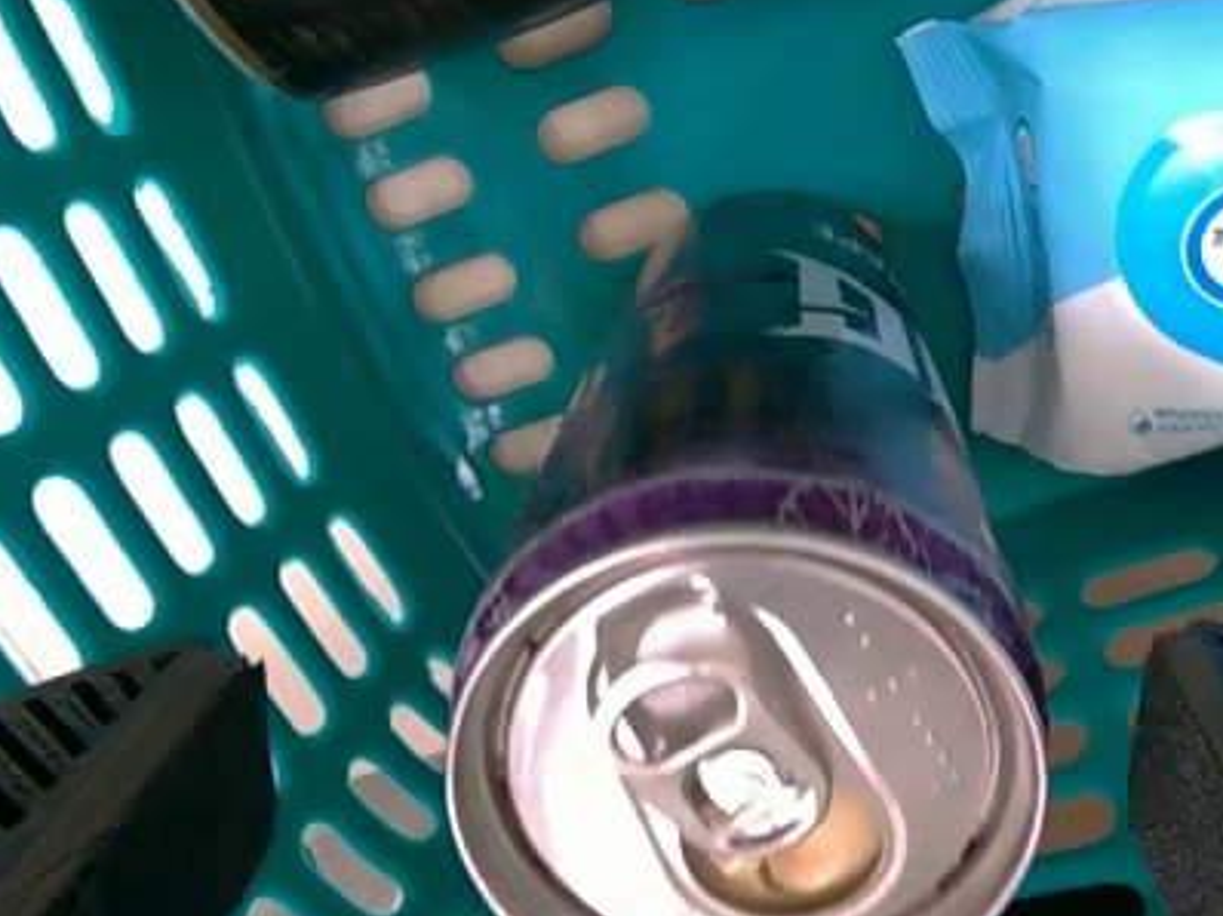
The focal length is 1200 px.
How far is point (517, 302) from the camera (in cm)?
24.2
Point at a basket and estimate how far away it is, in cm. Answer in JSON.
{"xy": [173, 355], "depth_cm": 20.1}
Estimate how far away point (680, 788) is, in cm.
10.6
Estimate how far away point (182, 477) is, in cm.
19.7
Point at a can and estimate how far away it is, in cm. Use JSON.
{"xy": [745, 730], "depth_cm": 10.3}
